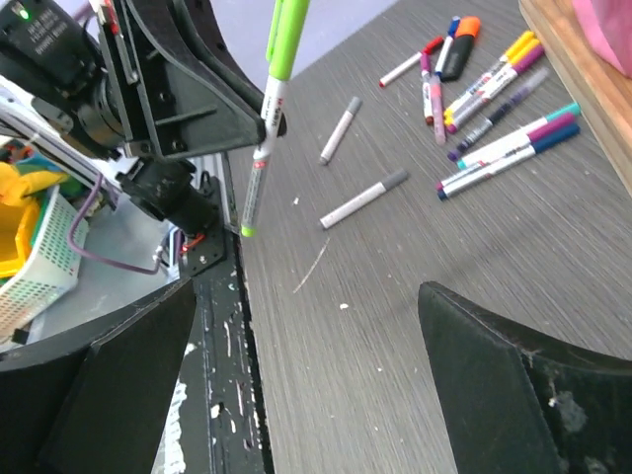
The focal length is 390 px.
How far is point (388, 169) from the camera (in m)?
0.478
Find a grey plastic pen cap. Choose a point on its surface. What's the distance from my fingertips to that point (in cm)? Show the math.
Where the fingertips would meet: pixel (305, 288), depth ≈ 14.9 cm
Grey plastic pen cap: pixel (400, 175), depth ≈ 45.7 cm
Forward = object depth − fingertip depth = 45.7 − 14.9 = 30.8 cm
Right of the fingertips ≈ 10.8 cm
Down from the fingertips ≈ -9.6 cm
Total distance = √(forward² + right² + down²) = √(30.8² + 10.8² + (-9.6)²) = 34.0 cm
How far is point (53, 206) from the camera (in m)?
0.768
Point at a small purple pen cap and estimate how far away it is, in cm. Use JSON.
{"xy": [565, 118], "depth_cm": 37.1}
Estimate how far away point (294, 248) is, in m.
0.493
